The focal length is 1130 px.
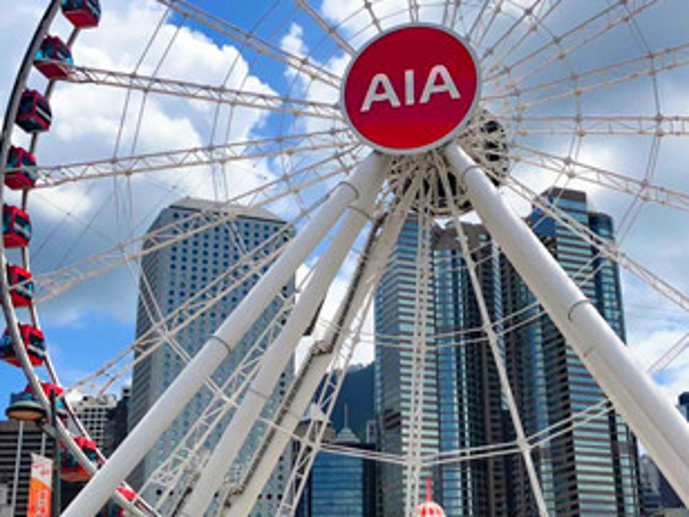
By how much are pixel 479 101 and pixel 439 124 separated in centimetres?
137

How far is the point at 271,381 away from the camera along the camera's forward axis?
105 feet

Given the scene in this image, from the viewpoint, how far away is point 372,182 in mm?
33051

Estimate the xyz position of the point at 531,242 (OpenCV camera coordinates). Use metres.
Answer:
(5.01, -0.42, 30.14)

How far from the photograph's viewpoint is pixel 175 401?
3081 cm

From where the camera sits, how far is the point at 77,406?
3474 centimetres

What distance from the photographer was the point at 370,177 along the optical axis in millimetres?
33047

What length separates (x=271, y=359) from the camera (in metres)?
31.5

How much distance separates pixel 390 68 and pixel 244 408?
10727mm

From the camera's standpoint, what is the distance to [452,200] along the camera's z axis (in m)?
35.0

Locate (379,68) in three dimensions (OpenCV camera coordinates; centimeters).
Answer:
(103, -565, 3334)

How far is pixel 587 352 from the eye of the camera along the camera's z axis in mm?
27957

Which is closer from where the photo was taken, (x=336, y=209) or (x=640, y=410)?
(x=640, y=410)

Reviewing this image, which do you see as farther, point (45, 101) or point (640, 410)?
point (45, 101)

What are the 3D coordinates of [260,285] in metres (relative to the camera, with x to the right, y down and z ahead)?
(-2.37, 0.75, 32.30)

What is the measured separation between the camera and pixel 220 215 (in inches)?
1401

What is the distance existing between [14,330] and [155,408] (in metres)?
5.41

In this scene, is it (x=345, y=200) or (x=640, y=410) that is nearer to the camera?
(x=640, y=410)

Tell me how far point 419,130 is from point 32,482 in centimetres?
1565

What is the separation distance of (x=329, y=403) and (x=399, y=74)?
12.3m

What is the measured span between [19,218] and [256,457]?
33.5 ft
